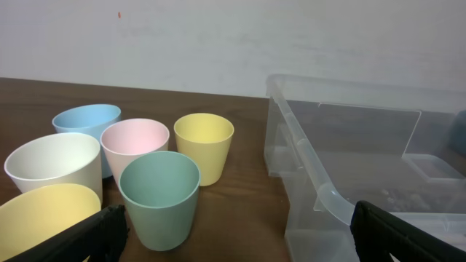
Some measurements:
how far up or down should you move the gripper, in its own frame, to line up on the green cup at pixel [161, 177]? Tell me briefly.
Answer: The gripper should go 9.2 cm down.
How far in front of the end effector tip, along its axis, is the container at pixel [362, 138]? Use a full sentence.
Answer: Moving straight along its axis, the tool tip reaches the level of the container at pixel [362, 138] after 30.8 cm.
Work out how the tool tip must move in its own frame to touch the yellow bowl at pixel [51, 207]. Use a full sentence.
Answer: It's 16.0 cm left, 7.8 cm down and 8.4 cm forward in the gripper's frame.
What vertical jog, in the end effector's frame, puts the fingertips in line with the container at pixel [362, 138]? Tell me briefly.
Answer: Go 12.7 cm down.
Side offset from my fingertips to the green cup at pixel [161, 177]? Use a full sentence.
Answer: The arm's lateral step to align the jaws with the green cup is 8.2 cm left.
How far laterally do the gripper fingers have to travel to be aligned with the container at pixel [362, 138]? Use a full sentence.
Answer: Measured left/right from the fingertips, the container at pixel [362, 138] sits 23.3 cm right.
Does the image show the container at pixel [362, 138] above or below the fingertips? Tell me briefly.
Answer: In the image, the container at pixel [362, 138] is above the fingertips.
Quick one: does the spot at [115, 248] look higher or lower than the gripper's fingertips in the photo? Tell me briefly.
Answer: The spot at [115, 248] is lower in the photo.
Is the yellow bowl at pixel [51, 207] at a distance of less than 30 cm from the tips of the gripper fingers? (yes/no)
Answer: yes
